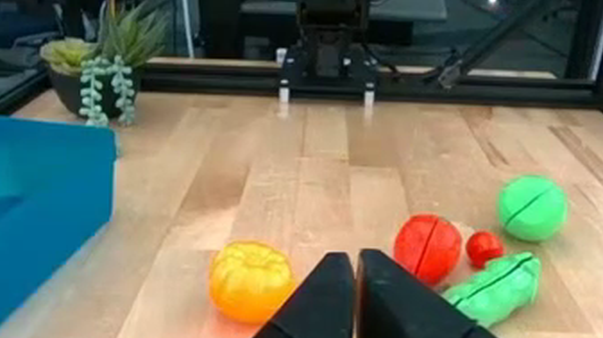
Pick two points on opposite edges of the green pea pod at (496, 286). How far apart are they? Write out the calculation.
Real size ≈ 2.8 cm
Edge pixels: (485, 269), (512, 311)
Apparent size = √((512 − 485)² + (311 − 269)²) = 50 px
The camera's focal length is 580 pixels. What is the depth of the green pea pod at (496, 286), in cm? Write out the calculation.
Distance = focal length × real size / apparent size = 580 × 2.8 / 50 = 32.5 cm
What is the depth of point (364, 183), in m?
0.524
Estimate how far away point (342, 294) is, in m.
0.085
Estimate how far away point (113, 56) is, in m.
0.620
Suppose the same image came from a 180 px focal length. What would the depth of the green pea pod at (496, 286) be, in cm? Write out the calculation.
Distance = focal length × real size / apparent size = 180 × 2.8 / 50 = 10.1 cm
